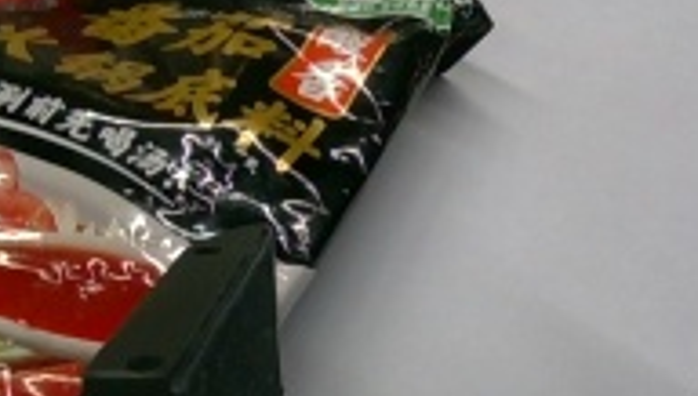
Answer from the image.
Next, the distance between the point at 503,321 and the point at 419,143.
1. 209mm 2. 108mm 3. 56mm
3.
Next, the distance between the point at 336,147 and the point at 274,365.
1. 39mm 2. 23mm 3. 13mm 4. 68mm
4.
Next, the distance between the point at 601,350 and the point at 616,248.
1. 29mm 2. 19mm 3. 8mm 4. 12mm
1.
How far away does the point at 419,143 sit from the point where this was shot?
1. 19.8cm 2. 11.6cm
1.
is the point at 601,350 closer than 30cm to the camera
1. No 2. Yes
2.
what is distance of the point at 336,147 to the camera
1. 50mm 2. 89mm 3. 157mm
3.
